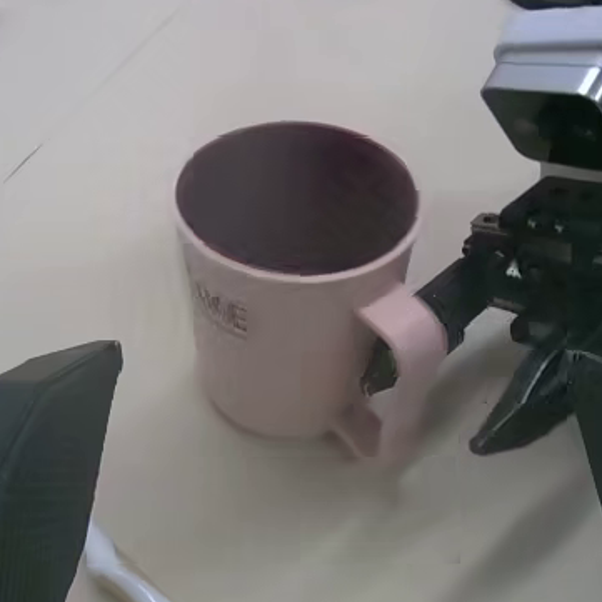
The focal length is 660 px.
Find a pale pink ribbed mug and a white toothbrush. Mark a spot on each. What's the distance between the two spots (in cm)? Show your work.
Pale pink ribbed mug: pixel (297, 214), depth ≈ 24.5 cm
White toothbrush: pixel (117, 574), depth ≈ 23.6 cm
Difference in the image plane ≈ 14.6 cm
Depth difference = 24.5 - 23.6 = 0.9 cm
Distance = √(difference in the image plane² + depth difference²) = √(14.6² + 0.9²) = 14.6 cm
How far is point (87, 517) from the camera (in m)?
0.085
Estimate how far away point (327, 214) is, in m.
0.243
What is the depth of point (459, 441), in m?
0.264
